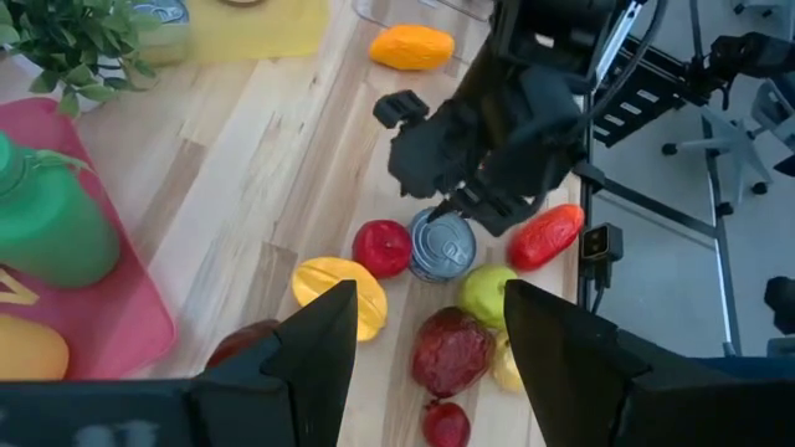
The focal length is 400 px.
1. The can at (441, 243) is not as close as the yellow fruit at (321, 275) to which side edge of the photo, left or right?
left
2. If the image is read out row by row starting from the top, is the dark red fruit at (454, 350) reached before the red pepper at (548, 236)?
no
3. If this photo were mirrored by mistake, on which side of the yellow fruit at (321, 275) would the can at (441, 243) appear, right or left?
left
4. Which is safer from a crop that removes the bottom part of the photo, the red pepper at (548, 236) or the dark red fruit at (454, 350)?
the red pepper
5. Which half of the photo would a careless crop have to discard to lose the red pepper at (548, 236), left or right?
right
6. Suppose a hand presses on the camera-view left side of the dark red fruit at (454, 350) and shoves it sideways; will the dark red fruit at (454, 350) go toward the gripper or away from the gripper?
away from the gripper
